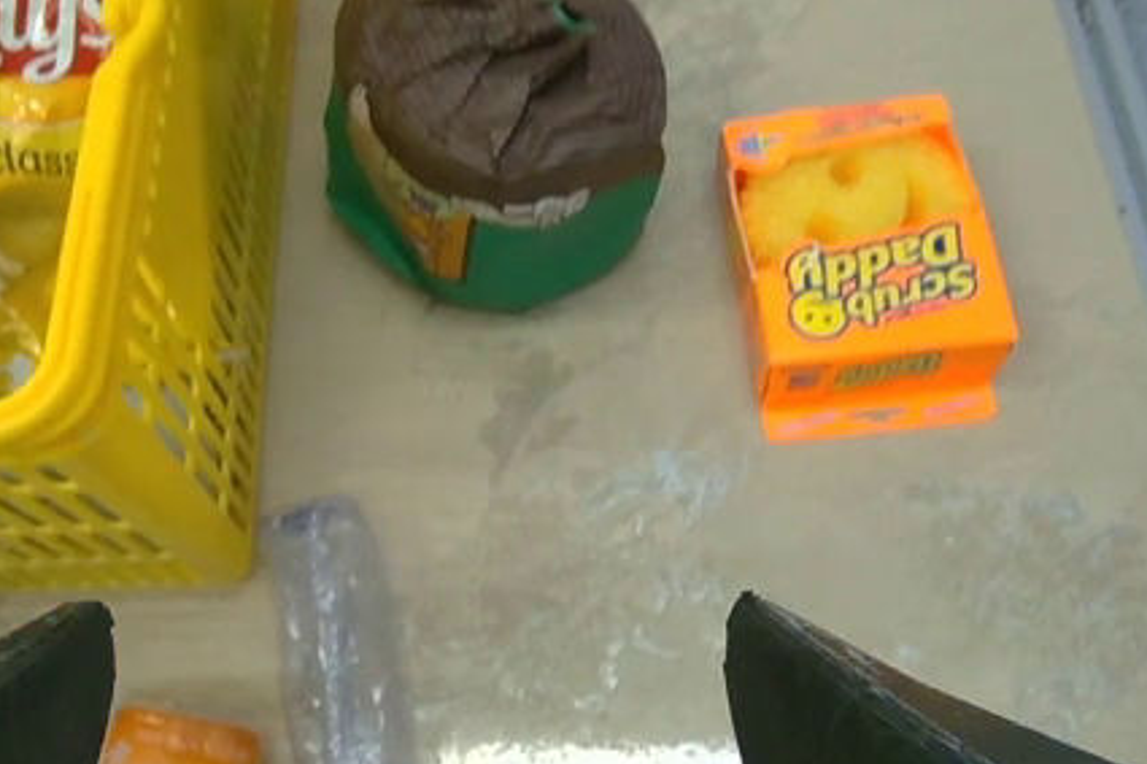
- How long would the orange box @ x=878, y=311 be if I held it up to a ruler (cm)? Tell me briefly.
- The object referred to as the orange box @ x=878, y=311 is roughly 15.5 centimeters long.
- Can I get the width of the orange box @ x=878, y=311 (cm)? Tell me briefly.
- For the orange box @ x=878, y=311, the width is 10.8 centimeters.
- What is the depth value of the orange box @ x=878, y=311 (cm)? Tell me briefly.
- Along the camera's viewing axis, the orange box @ x=878, y=311 is 45.8 centimeters out.
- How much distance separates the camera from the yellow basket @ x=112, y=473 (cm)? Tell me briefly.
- The yellow basket @ x=112, y=473 is at a depth of 33.9 centimeters.
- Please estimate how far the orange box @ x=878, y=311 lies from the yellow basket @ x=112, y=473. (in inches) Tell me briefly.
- The distance from the orange box @ x=878, y=311 to the yellow basket @ x=112, y=473 is 12.9 inches.
